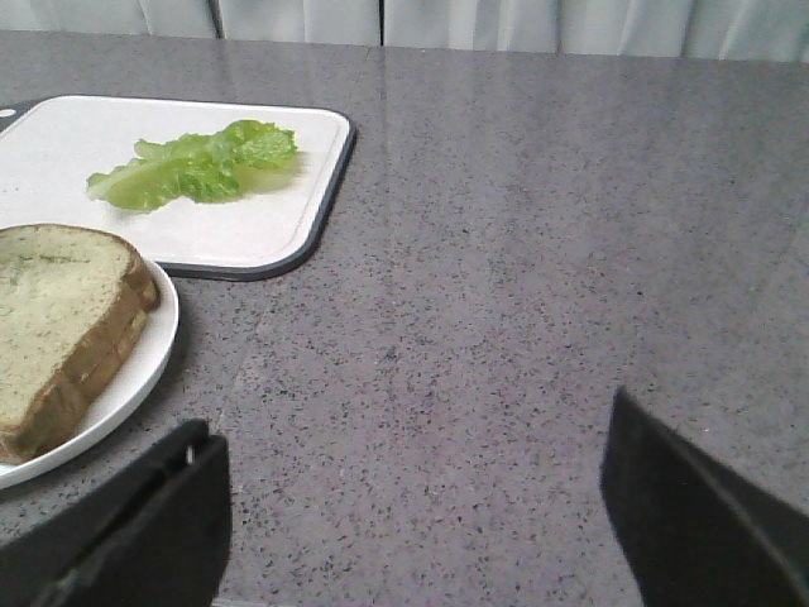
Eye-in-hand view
How far sideways must you move the gripper to be aligned with the bread at (77, 285)? Use cm. Round it. Say it as you would aloud.
Answer: left by eighteen centimetres
Project the fingertip-to-bread at (77, 285) vector onto the approach axis: how long is it? Use cm. Round it. Say it as you would aloud.
Answer: twenty-three centimetres
